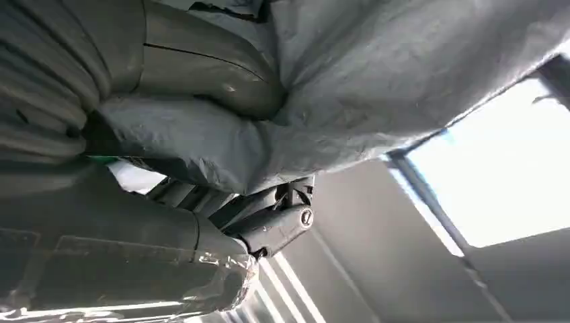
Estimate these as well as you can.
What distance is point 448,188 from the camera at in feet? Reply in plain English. The depth is 7.3 ft.
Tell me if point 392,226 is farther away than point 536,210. Yes.
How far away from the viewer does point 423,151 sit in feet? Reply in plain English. 7.5 ft or so.
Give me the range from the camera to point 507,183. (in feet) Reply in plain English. About 6.4 ft from the camera.
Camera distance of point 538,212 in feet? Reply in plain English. Close to 6.2 ft.
